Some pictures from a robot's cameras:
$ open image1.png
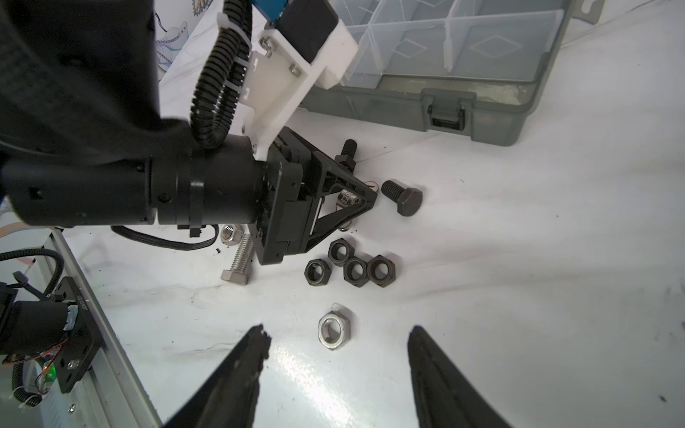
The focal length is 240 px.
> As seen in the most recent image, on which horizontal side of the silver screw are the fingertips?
Right
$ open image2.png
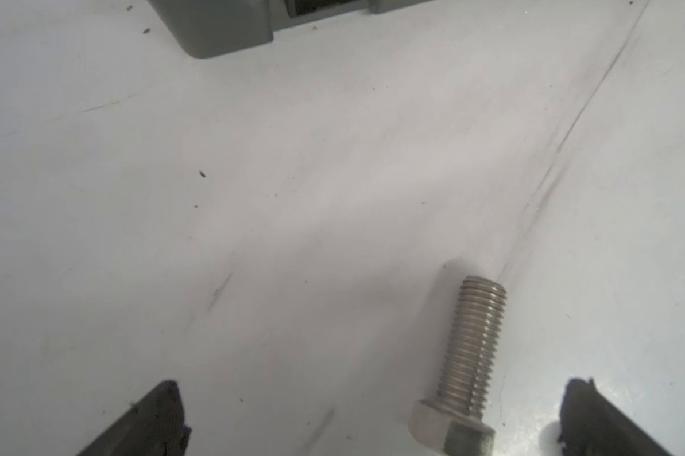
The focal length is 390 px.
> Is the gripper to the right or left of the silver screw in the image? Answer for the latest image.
Left
